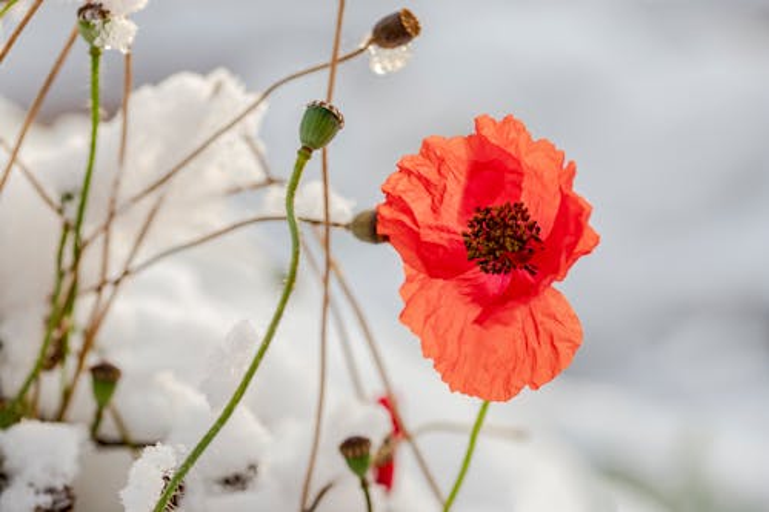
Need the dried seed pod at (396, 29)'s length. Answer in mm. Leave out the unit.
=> 13
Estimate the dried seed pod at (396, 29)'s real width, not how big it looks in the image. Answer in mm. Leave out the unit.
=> 8
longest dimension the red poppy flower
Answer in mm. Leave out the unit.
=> 68
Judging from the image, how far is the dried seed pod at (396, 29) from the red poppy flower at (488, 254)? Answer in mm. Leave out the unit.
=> 61
